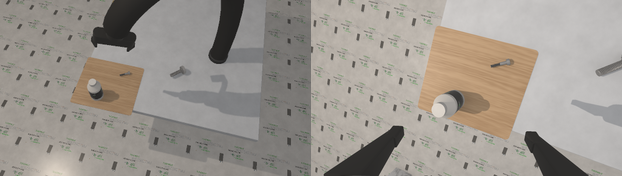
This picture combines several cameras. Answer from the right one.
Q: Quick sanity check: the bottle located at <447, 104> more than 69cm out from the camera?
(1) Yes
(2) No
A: (2)
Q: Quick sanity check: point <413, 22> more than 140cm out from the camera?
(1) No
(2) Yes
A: (1)
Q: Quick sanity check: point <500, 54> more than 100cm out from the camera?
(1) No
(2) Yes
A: (1)
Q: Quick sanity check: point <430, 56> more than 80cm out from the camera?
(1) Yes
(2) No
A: (2)
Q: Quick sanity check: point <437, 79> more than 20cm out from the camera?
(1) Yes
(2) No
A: (1)
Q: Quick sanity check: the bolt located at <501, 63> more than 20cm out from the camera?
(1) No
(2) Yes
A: (2)
